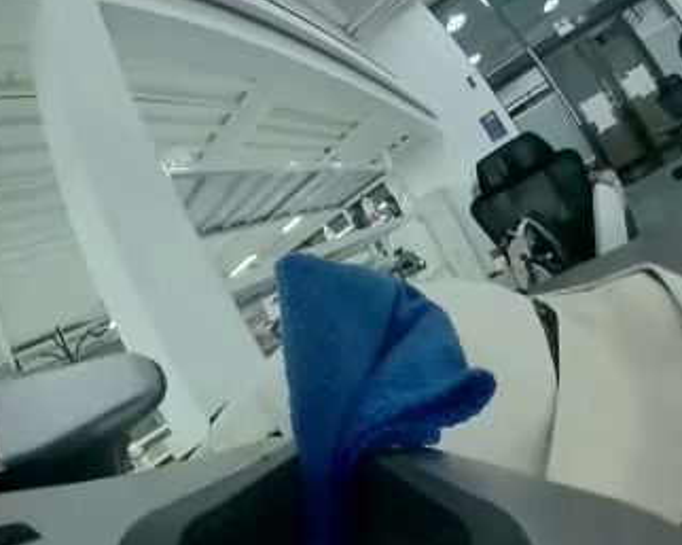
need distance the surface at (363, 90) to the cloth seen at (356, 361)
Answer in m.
About 3.081 m apart.
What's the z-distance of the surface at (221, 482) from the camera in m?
Roughly 0.066 m from the viewpoint.
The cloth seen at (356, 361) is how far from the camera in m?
I'd say 0.092 m.
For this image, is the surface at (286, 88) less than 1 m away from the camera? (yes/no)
no
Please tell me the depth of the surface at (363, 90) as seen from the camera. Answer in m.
Approximately 2.669 m.
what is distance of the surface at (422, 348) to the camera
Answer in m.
Maybe 0.096 m.
